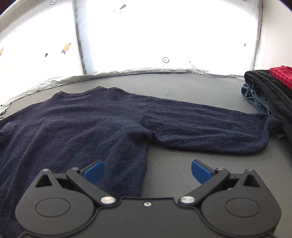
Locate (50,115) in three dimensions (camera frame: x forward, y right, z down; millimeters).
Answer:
(344, -308, -36)

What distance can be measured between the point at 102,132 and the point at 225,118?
30.9 centimetres

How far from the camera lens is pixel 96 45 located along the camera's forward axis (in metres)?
0.450

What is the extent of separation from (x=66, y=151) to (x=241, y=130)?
413 mm

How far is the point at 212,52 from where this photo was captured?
51.4 cm

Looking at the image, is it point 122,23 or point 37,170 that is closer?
point 37,170

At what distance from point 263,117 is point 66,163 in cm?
51.2

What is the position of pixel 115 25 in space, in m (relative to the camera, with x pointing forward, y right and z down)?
(0.405, -0.130, -0.385)

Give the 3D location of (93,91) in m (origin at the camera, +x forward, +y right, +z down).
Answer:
(0.419, -0.188, -0.117)

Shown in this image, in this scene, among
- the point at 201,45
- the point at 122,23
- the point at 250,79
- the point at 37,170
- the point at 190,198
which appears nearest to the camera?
the point at 190,198

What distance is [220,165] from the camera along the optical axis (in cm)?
23.1

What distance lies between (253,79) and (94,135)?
1.582 feet

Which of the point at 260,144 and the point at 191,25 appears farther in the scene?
the point at 191,25

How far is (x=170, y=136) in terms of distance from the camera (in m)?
0.278

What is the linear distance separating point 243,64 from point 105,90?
68.2 cm

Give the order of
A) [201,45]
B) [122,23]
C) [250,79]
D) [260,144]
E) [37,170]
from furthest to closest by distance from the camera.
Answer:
[201,45], [122,23], [250,79], [260,144], [37,170]

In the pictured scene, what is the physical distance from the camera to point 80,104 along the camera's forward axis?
1.218ft

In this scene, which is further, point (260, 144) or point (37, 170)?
point (260, 144)

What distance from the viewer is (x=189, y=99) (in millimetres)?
403

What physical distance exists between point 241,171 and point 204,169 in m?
0.190

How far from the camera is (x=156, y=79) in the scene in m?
0.508

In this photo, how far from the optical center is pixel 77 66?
0.499 meters

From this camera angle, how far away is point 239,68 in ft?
1.804
